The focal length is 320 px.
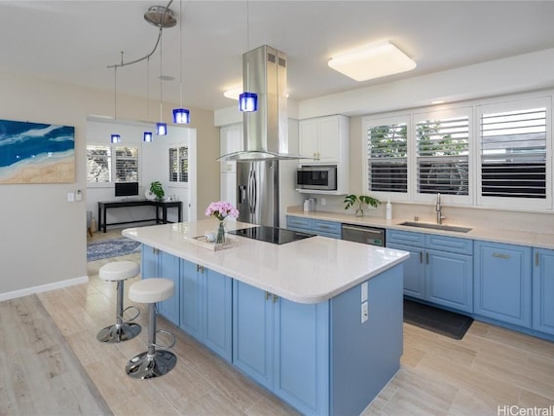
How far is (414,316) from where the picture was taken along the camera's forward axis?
345 centimetres

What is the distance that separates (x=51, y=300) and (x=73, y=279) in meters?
0.55

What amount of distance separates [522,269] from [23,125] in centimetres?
553

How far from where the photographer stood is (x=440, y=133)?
4.02 metres

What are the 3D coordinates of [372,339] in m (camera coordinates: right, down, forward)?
(0.62, 0.86, 2.12)

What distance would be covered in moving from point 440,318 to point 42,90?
530cm

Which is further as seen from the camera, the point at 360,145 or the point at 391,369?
the point at 360,145

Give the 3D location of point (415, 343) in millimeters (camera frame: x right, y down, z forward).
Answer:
(1219, 1196, 2897)

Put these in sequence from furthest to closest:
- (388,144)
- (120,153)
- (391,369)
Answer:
1. (120,153)
2. (388,144)
3. (391,369)

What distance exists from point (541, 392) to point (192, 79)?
430 cm

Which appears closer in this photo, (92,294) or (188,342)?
(188,342)

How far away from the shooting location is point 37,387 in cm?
221

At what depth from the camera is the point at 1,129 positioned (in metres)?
3.61

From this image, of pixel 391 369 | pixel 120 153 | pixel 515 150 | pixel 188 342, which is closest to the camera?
pixel 391 369

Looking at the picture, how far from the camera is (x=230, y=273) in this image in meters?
2.00

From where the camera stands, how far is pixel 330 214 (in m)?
4.85

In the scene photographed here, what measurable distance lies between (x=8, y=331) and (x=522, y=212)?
17.4 ft

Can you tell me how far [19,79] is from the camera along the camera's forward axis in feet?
12.2

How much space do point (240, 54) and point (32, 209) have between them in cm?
317

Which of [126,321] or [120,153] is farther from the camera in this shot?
[120,153]

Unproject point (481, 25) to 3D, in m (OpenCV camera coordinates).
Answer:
(1.59, -1.42, 2.57)

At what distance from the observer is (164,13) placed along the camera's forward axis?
2281 mm

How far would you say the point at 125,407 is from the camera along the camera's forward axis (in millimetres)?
2035
